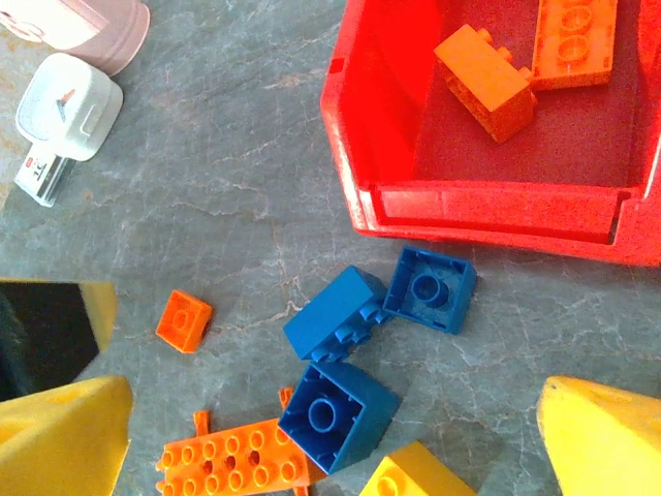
Prompt: If you measured from the camera, would the orange plate at pixel (232,460) or the yellow brick at pixel (413,475) be closer? Format: JSON
Response: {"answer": "yellow brick"}

Prompt: Checking: how far is the spot at (286,451) from my camera right now in inches? Format: JSON
Response: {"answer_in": 7.6}

Prompt: The spot at (560,268) is it farther from camera than the spot at (50,401)? Format: JSON
Response: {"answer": true}

Prompt: Now find how far the orange plate at pixel (232,460) is from the yellow brick at pixel (413,475). Use inches. Format: JSON
Response: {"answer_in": 4.3}

